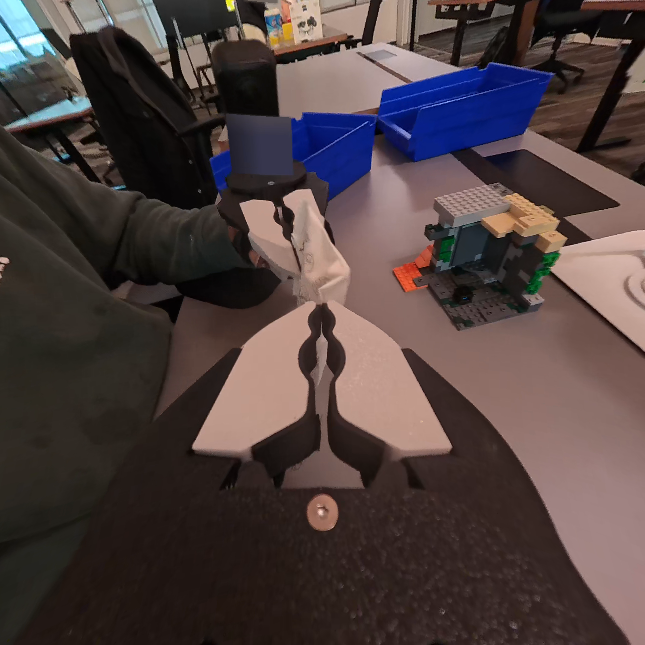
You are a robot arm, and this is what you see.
How big is the depth gap between the spot at [215, 192] and the bag @ [323, 261]? A rough figure will do. Say it as you would aloud.
one thousand one hundred ninety-nine millimetres
Say how far the spot at [614, 508] is from the bag @ [323, 261]. A rough figure will do. Say it as you would aloud.
two hundred seventy-seven millimetres
Figure out whether the brick-built house @ [488, 251] or the spot at [614, 508] is nearer the camera.
the spot at [614, 508]
What is the depth value of the spot at [72, 105]? A rough figure will do. Say it as you would aloud.
two thousand six hundred seventy-seven millimetres
Next: the spot at [538, 324] or the spot at [573, 91], which is closer to the camera?
the spot at [538, 324]
What is the distance between the camera and the spot at [635, 393]? A rough figure will do. Say it as you would aloud.
two hundred forty-five millimetres
Compute the depth of the spot at [590, 11] in camera coordinates. A rough figure will do. Say it as you would aloud.
two thousand four hundred twenty millimetres
Let me check the distance from the brick-built house @ [488, 251] to the spot at [590, 11]. A rough figure will do. Say it as you would aloud.
four thousand thirty-three millimetres
